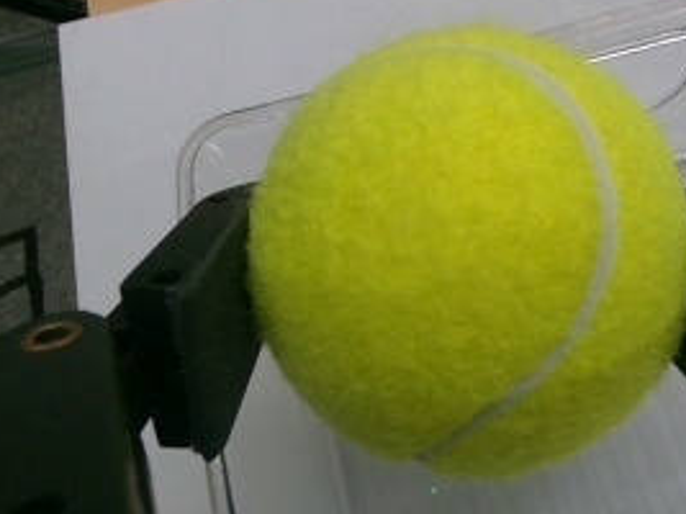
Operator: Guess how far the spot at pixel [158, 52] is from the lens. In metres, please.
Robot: 0.236 metres
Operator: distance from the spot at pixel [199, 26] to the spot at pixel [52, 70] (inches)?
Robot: 43.0 inches
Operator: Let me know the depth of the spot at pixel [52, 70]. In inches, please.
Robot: 46.1 inches
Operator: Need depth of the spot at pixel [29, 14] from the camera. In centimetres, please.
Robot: 113.7 centimetres
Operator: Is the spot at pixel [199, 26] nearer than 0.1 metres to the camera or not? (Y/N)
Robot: N
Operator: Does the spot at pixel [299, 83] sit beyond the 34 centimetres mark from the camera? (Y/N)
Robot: N
